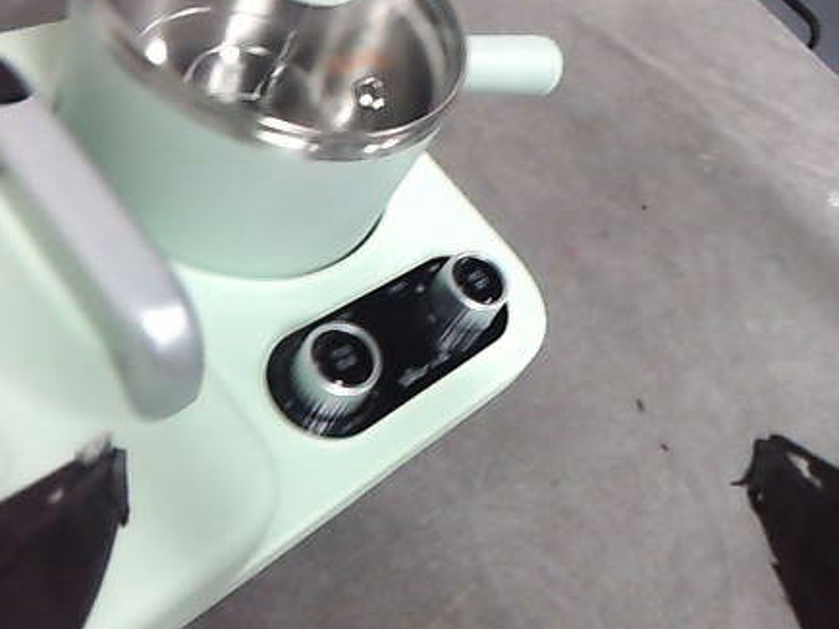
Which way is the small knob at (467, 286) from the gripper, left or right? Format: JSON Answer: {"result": "right"}
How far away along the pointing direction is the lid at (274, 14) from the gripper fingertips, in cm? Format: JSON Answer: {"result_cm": 25.0}
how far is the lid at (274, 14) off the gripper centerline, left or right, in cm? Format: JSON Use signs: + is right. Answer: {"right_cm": -6.6}
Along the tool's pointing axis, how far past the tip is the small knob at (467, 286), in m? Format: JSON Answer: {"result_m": 0.267}
